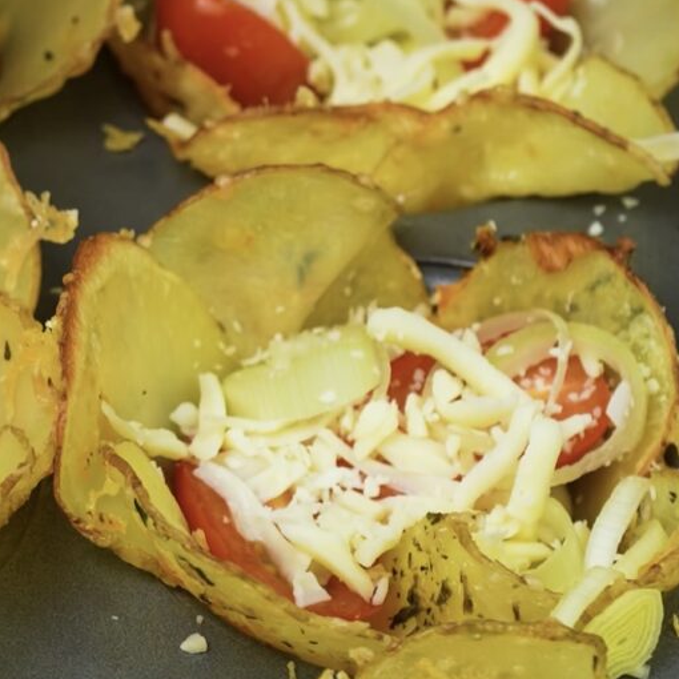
Question: Tell me how far into the scene the grated cheese pile located at (378,455) sits, measured from the camera. Round it.
Answer: approximately 31 centimetres

Question: What would the grated cheese pile located at (378,455) measure tip to tip? Round it.
Answer: approximately 5 centimetres

Question: Next, the distance between the red tomato wedge located at (246,550) and the grated cheese pile located at (378,455). Round it.
Answer: approximately 2 centimetres

Question: How far does the camera sit from the red tomato wedge located at (246,550)? Round it.
Answer: approximately 30 centimetres

